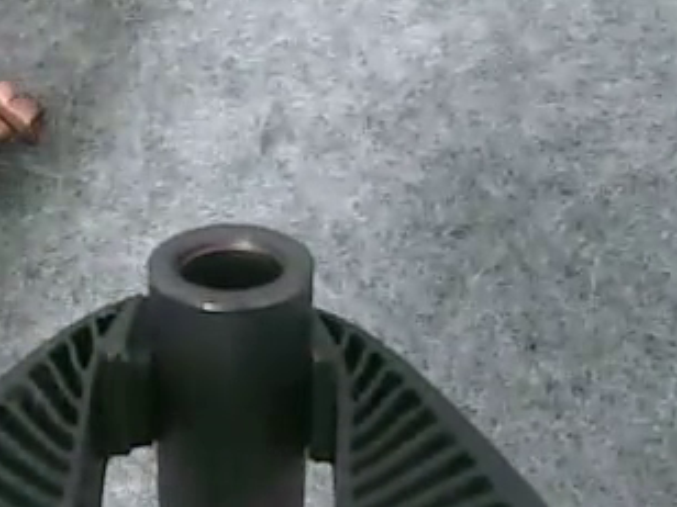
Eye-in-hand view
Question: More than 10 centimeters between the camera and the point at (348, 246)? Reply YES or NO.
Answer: YES

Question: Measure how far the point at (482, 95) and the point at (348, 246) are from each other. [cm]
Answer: roughly 5.1 centimeters

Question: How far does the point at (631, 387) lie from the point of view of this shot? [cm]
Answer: roughly 22.0 centimeters

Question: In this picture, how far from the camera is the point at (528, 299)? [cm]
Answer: roughly 22.9 centimeters

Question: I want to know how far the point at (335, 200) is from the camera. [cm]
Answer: roughly 24.5 centimeters

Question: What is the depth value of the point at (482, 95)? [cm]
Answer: roughly 24.7 centimeters

